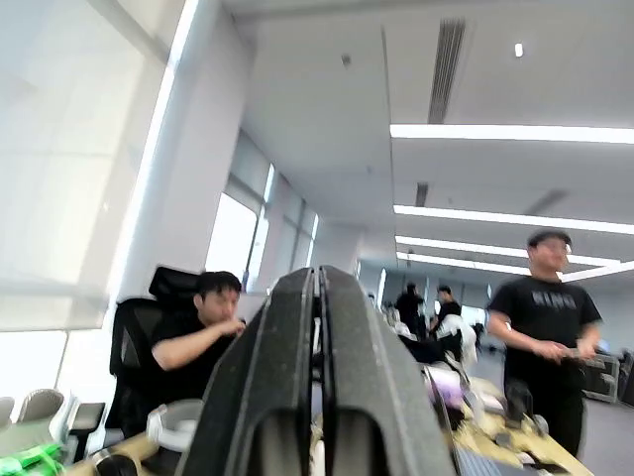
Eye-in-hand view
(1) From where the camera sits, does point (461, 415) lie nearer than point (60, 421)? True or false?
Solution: True
